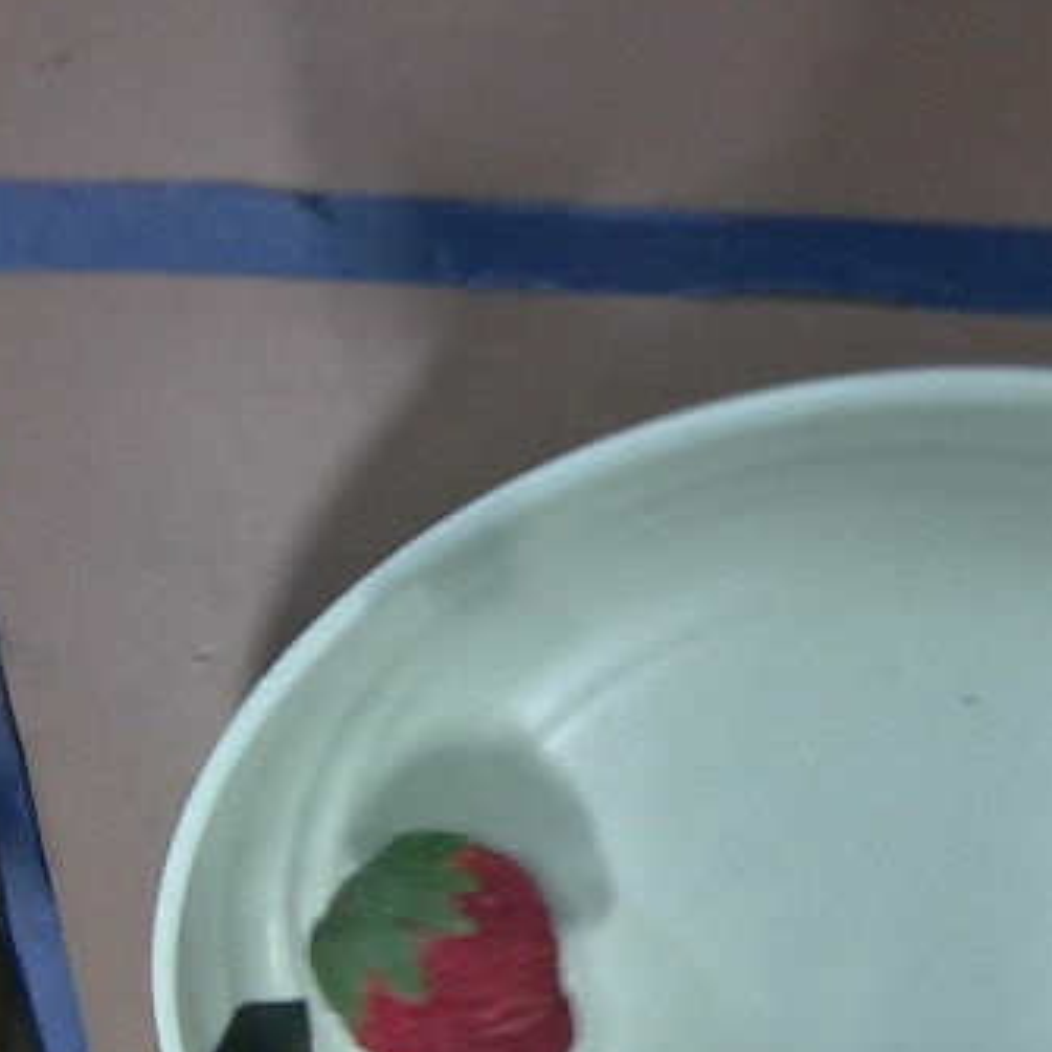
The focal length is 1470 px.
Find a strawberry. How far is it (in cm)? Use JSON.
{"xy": [431, 949], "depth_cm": 19.6}
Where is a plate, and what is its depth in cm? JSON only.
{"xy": [899, 714], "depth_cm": 18.9}
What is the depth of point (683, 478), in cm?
15.8
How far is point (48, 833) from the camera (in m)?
0.215
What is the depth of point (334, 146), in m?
0.158
